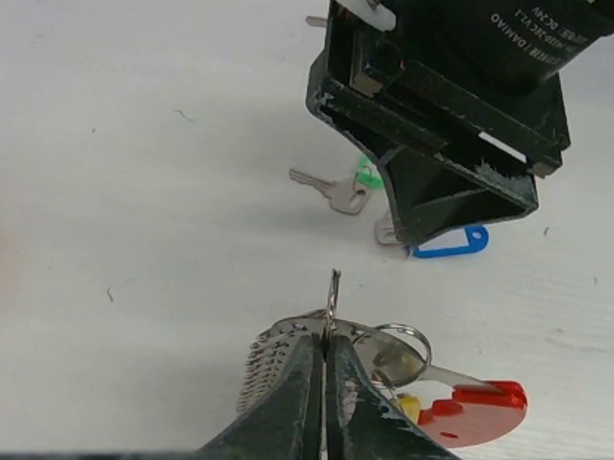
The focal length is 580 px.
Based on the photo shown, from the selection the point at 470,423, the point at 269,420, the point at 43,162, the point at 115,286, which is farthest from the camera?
the point at 43,162

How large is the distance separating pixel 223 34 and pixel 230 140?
106mm

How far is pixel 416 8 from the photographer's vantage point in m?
0.18

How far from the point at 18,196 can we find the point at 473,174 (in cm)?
27.8

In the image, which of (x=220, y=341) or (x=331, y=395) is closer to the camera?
(x=331, y=395)

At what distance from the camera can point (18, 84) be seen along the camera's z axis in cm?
41.3

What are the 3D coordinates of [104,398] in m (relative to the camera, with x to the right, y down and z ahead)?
(-0.100, 0.083, 0.283)

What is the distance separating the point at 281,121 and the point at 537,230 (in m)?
0.17

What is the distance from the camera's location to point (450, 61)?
7.24 inches

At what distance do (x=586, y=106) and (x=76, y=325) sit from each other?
0.35 m

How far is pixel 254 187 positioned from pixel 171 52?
14.1 centimetres

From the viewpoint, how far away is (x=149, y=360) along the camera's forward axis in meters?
0.29

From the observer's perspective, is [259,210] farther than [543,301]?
Yes

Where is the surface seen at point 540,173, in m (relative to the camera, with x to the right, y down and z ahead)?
(0.086, -0.021, 0.208)

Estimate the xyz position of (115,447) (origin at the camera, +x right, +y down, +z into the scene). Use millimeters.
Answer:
(-90, 103, 269)

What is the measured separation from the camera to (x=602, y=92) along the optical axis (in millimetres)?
392

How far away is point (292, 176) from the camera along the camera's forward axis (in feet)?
1.17

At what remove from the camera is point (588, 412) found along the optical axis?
26.8 centimetres

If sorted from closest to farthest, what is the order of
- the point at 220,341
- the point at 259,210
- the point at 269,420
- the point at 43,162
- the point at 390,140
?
the point at 269,420
the point at 390,140
the point at 220,341
the point at 259,210
the point at 43,162

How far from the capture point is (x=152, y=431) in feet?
0.89

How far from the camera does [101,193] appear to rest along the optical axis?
35.6cm

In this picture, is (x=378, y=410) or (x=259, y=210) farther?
(x=259, y=210)

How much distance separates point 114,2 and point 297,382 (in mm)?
435
